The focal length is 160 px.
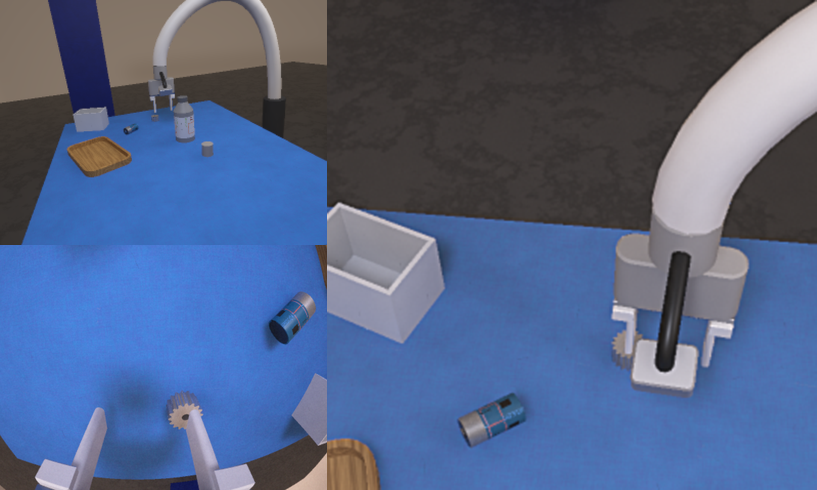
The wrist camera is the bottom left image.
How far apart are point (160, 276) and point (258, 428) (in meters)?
0.21

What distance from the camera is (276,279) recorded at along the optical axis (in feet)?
0.36

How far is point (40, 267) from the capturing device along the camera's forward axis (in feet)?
0.29

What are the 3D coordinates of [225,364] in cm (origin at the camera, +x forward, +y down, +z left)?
(14.0, -0.2, -5.5)

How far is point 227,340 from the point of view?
0.430ft

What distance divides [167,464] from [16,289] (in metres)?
0.26

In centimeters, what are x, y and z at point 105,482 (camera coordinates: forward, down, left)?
(135.4, 122.2, 56.2)

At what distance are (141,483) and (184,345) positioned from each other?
177.0 centimetres

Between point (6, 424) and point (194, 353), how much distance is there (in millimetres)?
279

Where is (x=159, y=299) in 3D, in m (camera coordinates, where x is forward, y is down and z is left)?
(0.112, -0.049, 0.002)

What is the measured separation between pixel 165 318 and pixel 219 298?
1.82 inches

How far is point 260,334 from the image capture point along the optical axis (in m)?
0.13

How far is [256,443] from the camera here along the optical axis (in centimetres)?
20.4

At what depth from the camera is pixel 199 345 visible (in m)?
0.13

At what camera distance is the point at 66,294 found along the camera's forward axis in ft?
0.33

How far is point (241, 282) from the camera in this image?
0.365ft

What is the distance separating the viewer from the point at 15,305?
3.79 inches

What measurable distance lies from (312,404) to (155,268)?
0.834 ft
